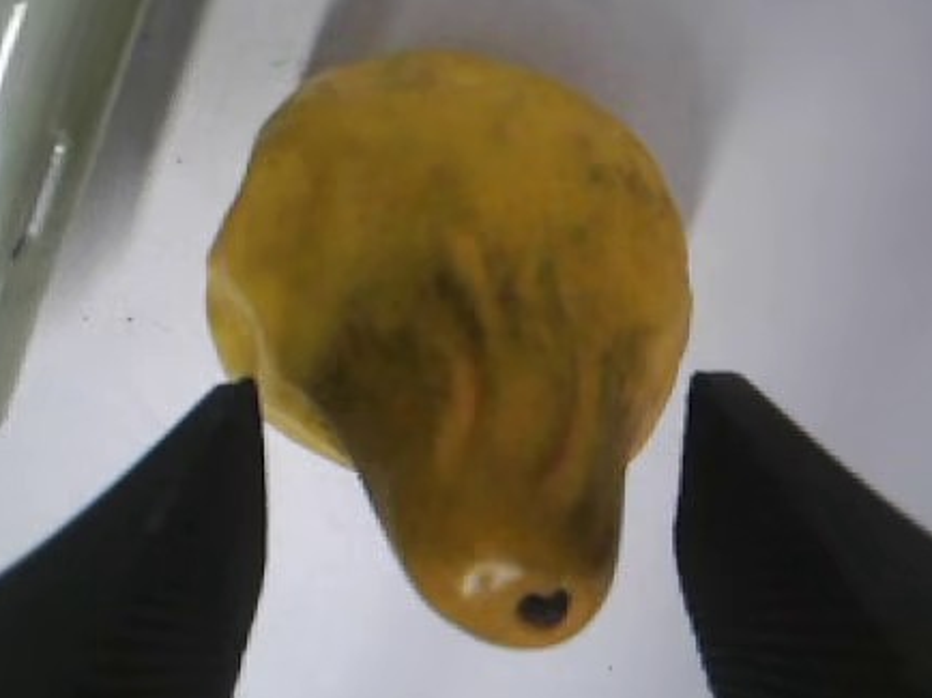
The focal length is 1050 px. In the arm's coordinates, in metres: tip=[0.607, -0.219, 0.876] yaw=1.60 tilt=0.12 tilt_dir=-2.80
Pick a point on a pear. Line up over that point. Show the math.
Pear: pixel (456, 333)
Where the gripper would land: (469, 448)
Error right in the picture ≈ -0.002 m
Error up in the picture ≈ 0.011 m
Picture right, in the arm's axes = (cos(yaw), sin(yaw)) = (cos(1.60), sin(1.60)) = (-0.029, 1.000)
Picture up, in the arm's axes = (-sin(yaw), cos(yaw)) = (-1.000, -0.029)
Move = error right × picture right + error up × picture up = -0.002 × (-0.029, 1.000) + 0.011 × (-1.000, -0.029) = (-0.011, -0.002) m
Target = tip + move = (0.607, -0.219) + (-0.011, -0.002) = (0.596, -0.221) m
Length of the move = √((-0.011)² + (-0.002)²) = 0.011 m
Lined up already (within 0.02 m)? 0.011 < 0.02, so yes
